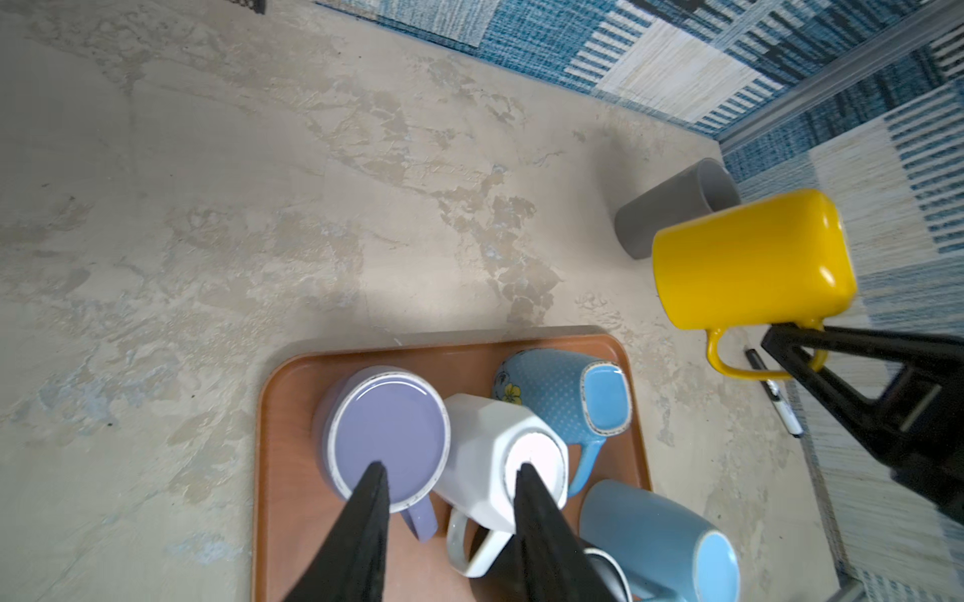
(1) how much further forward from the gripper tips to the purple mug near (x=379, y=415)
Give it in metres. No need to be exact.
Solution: roughly 0.09 m
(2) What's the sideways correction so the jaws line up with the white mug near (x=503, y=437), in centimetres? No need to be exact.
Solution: right 3 cm
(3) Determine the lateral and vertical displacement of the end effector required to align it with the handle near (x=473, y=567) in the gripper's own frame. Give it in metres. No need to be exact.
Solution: right 0.01 m, down 0.18 m
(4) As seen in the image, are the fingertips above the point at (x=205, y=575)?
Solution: yes
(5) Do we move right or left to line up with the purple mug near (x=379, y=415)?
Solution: left
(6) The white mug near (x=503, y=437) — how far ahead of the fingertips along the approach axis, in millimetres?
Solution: roughly 85 mm
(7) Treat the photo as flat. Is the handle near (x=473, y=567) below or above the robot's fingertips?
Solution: below
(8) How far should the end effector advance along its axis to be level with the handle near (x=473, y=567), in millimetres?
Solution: roughly 68 mm
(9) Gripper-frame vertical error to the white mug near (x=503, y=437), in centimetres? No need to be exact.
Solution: down 8 cm
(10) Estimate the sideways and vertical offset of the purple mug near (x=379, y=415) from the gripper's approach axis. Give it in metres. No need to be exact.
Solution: left 0.05 m, down 0.07 m
